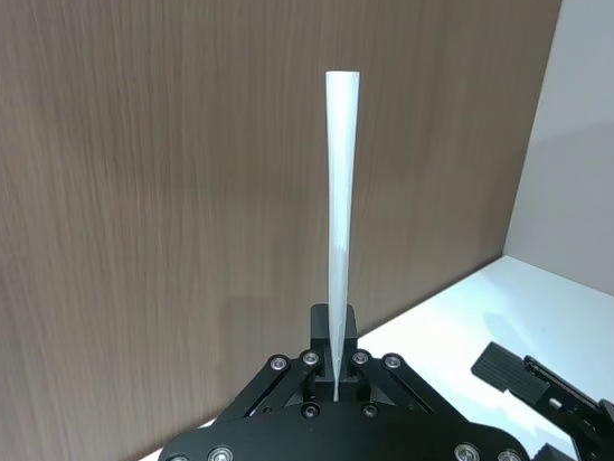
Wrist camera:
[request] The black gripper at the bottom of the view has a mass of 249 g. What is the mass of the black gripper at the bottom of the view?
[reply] 249 g
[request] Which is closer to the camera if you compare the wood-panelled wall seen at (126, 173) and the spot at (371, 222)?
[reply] The wood-panelled wall seen at (126, 173)
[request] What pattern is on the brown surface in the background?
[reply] Fine wood grain lines
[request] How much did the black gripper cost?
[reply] Can't tell from the photo
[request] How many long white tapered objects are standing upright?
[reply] One
